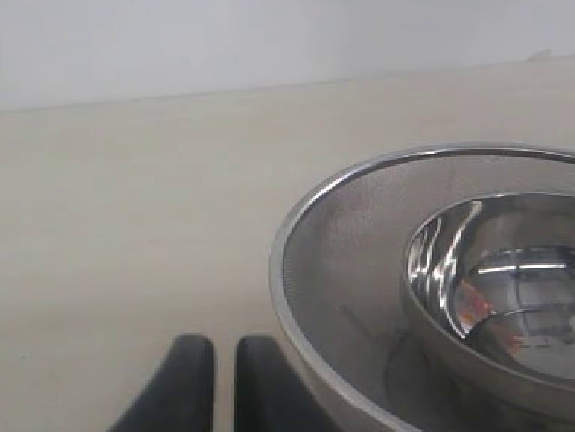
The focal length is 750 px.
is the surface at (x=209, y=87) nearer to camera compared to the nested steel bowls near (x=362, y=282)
no
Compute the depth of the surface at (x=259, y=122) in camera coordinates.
0.606 metres
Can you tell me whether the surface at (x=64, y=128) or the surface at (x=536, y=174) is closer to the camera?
the surface at (x=536, y=174)
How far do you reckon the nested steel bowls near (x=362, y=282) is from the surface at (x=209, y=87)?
0.337 metres
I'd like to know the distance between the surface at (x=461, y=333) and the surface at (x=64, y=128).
0.400 metres
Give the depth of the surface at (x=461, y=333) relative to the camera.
0.327 metres
